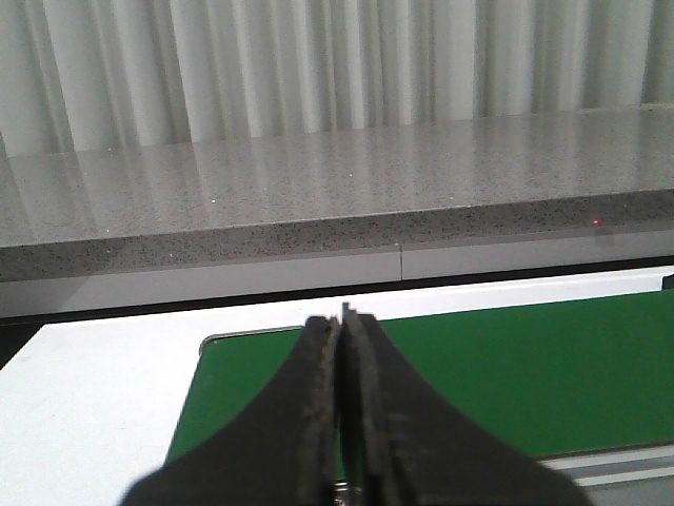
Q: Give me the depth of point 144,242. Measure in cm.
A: It's about 57.6 centimeters away.
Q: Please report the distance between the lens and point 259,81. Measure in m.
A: 1.115 meters, roughly.
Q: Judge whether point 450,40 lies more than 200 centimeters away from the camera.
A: no
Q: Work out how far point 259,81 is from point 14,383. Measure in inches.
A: Looks like 31.1 inches.
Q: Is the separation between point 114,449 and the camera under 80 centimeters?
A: yes
